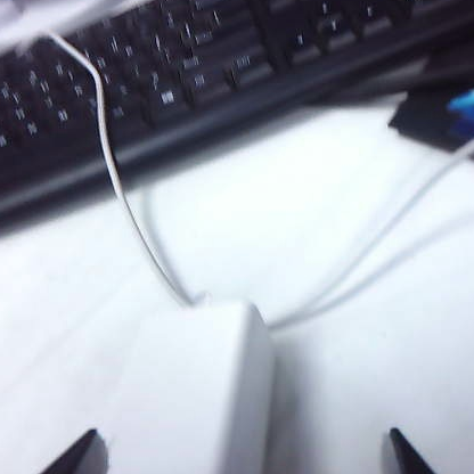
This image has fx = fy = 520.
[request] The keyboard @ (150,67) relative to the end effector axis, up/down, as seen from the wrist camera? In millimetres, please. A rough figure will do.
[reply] 10 up
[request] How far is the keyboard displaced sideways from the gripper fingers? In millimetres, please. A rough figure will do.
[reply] 75 left
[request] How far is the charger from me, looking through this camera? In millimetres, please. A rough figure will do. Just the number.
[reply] 151
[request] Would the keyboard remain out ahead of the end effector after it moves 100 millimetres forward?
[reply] yep
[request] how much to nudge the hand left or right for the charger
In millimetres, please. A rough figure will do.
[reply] 22 left
